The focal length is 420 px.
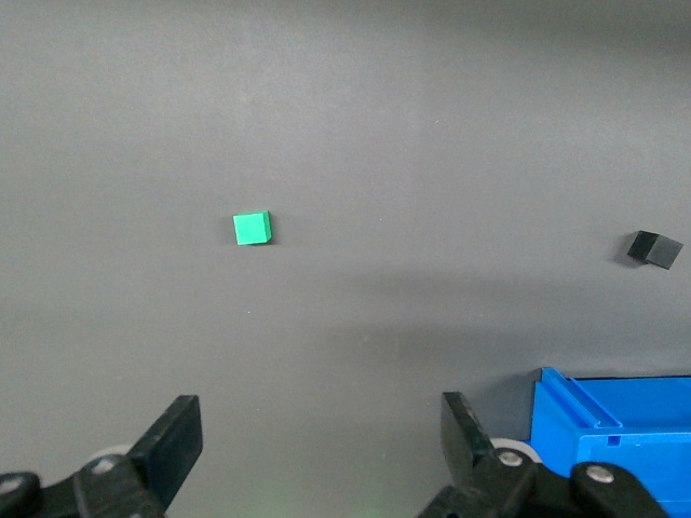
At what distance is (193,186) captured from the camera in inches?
20.46

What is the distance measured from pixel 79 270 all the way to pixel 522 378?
0.613m

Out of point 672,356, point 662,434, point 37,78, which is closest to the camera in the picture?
point 662,434

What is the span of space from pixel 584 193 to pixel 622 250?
0.094 m

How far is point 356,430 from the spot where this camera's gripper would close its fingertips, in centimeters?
46.6

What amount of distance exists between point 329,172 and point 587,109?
0.321 metres

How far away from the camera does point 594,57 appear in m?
0.488

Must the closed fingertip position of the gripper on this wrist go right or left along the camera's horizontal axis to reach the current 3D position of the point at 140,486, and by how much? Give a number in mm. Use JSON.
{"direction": "left", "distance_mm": 38}

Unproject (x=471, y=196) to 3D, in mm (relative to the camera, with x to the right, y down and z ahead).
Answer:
(153, -84, 523)

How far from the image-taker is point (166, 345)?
1.857 feet

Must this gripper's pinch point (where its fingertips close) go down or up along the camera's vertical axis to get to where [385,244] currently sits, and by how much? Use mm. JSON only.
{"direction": "up", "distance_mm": 87}

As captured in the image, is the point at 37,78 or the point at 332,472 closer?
the point at 37,78

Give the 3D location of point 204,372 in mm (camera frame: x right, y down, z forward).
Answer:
(-199, 151, 575)

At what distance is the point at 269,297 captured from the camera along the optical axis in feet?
1.810

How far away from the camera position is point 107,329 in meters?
0.561

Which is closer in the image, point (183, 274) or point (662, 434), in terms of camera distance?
point (662, 434)

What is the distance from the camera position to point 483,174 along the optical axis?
1.697ft

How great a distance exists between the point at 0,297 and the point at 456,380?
0.622 m

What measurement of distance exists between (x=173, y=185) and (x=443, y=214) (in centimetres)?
34.0

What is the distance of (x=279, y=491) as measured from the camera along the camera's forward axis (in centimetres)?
61.8

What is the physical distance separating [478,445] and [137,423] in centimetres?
61.1

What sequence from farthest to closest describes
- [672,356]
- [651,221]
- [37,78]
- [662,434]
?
[672,356] → [651,221] → [37,78] → [662,434]

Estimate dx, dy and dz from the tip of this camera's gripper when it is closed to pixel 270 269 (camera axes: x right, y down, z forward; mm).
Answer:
(-91, -55, 379)

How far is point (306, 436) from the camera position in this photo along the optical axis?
0.598 m

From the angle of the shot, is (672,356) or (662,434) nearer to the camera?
(662,434)

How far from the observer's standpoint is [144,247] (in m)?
0.537

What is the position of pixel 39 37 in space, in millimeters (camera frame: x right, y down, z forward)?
(-357, -262, 481)
